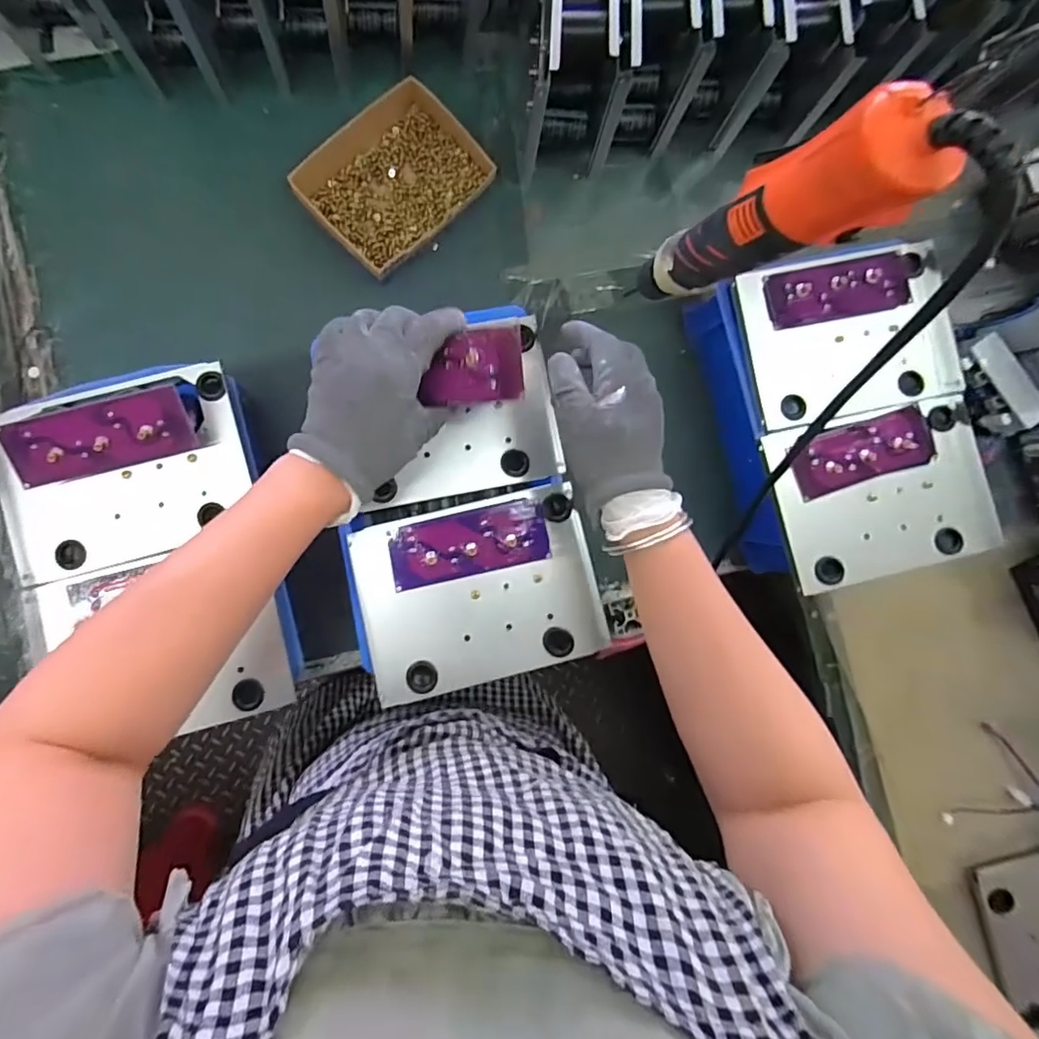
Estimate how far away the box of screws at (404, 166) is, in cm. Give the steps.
Opposite edges: (329, 234), (458, 119)
Actual size ≈ 18.1 cm
Size in pixels = √((458 - 329)² + (234 - 119)²) = 173 px
Focal length ≈ 550 px
Depth = focal length × actual size / size in pixels = 550 × 18.1 / 173 = 57.5 cm
